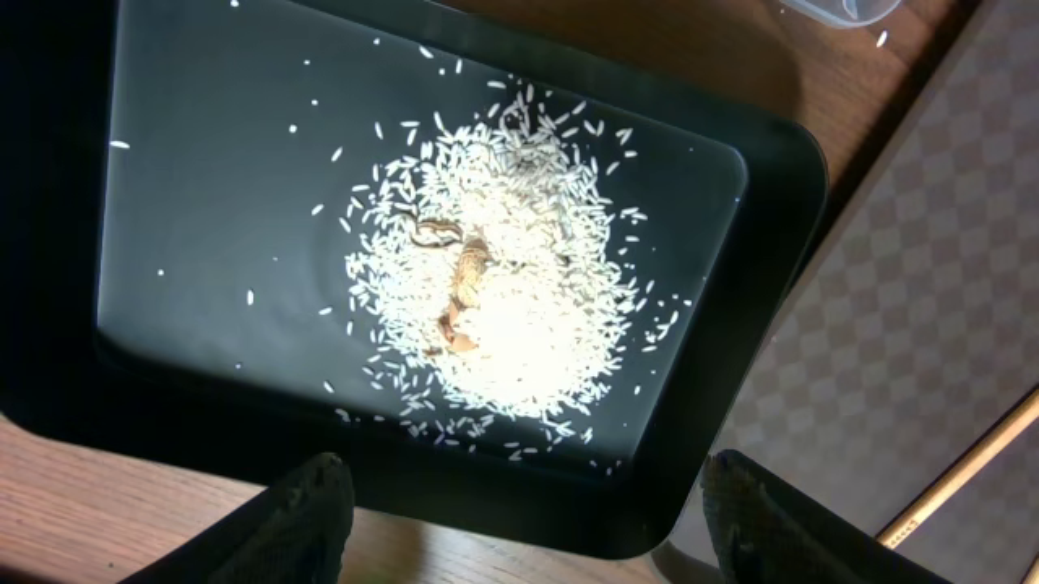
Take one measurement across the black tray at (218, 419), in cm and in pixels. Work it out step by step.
True size: about 27.0 cm
Opposite edges: (57, 179), (761, 337)
Apparent size = sqrt((761 - 57)^2 + (337 - 179)^2) = 722 px
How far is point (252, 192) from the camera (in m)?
0.209
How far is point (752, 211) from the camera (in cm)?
21.3
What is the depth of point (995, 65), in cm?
20.6
